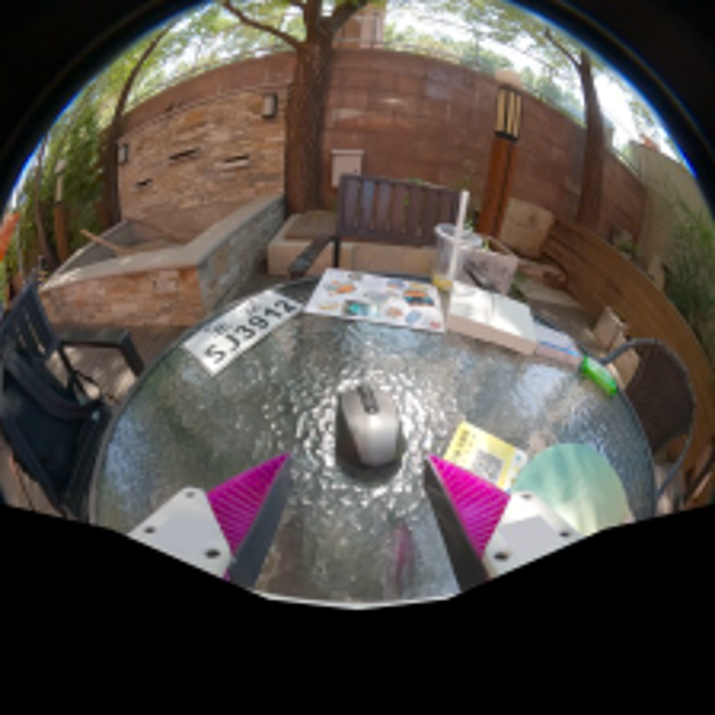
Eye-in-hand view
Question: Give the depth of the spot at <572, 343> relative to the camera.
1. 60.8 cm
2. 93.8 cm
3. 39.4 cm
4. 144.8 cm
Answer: 3

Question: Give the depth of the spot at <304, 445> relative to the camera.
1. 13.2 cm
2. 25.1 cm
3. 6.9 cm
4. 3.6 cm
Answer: 2

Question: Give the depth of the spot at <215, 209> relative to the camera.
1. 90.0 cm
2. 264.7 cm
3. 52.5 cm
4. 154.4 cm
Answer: 2

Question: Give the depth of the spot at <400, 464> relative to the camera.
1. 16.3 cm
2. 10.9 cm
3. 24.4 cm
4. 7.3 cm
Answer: 3

